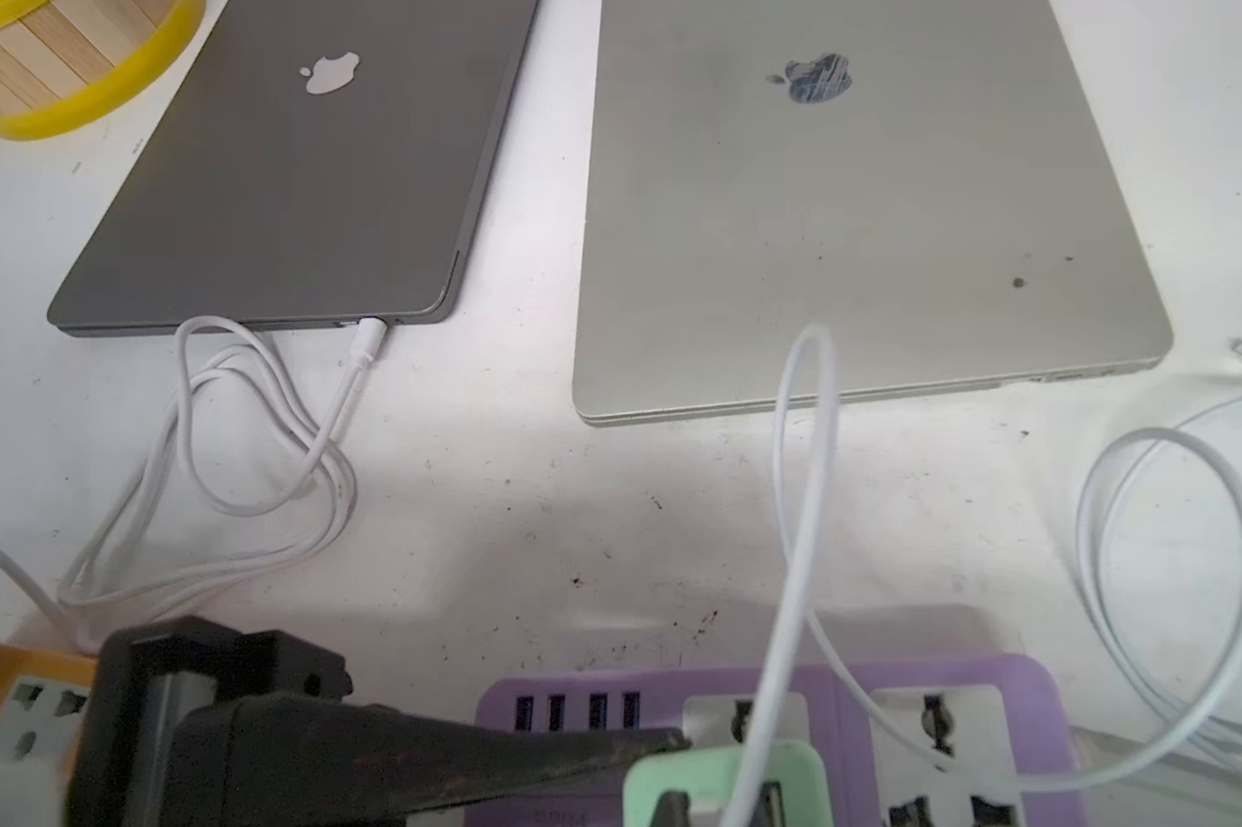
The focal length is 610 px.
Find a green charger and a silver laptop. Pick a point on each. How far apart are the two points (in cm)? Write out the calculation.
Green charger: pixel (695, 772), depth ~ 9.4 cm
Silver laptop: pixel (853, 166), depth ~ 25.7 cm
Difference in the image plane ~ 17.8 cm
Depth difference = 25.7 - 9.4 = 16.3 cm
Straight-line distance = sqrt(difference in the image plane**2 + depth difference**2) = sqrt(17.8**2 + 16.3**2) = 24.1 cm
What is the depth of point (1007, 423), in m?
0.217
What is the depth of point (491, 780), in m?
0.119
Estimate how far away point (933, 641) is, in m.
0.194
